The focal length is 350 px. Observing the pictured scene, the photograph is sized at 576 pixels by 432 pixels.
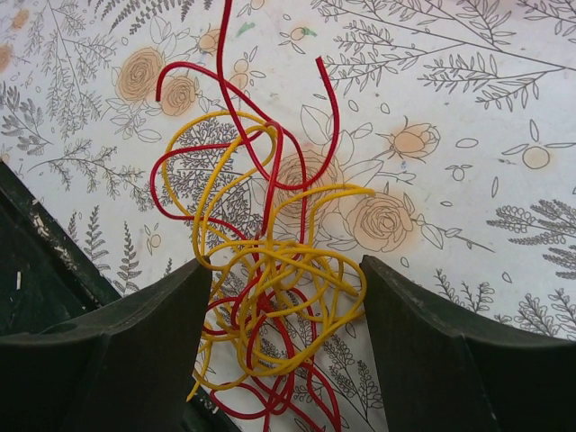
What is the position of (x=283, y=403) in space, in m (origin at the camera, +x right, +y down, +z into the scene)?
(-0.002, 0.081, 0.155)

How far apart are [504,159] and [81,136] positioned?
255 millimetres

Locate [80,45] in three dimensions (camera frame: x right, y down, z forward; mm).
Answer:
(-158, -133, 266)

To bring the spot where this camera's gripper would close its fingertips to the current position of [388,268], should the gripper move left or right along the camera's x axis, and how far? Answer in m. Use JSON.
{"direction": "right", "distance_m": 0.037}

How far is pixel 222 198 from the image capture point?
0.619 feet

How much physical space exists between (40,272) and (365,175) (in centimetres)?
22.7

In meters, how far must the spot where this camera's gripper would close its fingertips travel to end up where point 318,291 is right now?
0.02

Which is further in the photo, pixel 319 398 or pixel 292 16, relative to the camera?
pixel 292 16

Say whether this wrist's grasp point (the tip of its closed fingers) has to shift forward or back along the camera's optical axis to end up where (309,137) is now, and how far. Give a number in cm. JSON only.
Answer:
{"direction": "forward", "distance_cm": 2.7}

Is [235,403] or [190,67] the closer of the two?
[235,403]

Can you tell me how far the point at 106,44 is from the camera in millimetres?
254

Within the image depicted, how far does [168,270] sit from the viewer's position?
193mm

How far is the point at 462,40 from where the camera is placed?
0.516ft

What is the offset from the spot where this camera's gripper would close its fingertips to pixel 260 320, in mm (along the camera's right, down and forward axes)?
(-11, 26, 9)

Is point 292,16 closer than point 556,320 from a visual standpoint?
No

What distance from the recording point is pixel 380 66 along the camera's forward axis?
170 millimetres

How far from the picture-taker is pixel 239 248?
178mm

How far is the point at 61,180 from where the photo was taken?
0.795ft

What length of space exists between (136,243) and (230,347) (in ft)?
0.28

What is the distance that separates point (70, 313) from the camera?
0.22 m

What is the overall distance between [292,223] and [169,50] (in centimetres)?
14.8

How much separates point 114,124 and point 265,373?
18.6 centimetres

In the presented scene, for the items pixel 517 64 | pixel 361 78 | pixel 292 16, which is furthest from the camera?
pixel 292 16

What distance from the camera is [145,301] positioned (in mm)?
93

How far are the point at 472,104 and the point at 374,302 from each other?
95 mm

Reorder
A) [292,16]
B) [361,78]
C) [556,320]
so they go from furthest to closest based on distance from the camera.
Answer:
[292,16]
[361,78]
[556,320]

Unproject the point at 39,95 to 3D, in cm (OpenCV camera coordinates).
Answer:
(-19.5, -9.7, 27.3)
